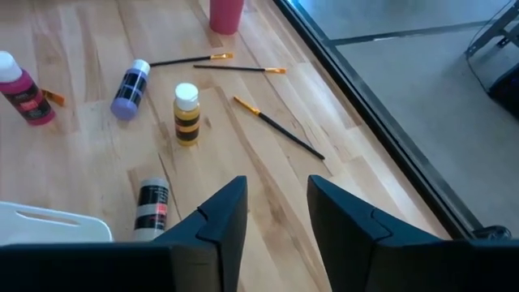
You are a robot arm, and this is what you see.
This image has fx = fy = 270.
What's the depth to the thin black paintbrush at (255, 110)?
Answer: Approximately 17.3 inches
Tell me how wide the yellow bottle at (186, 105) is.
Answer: Approximately 1.2 inches
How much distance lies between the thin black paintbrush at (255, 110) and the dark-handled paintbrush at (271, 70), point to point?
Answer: Approximately 4.4 inches
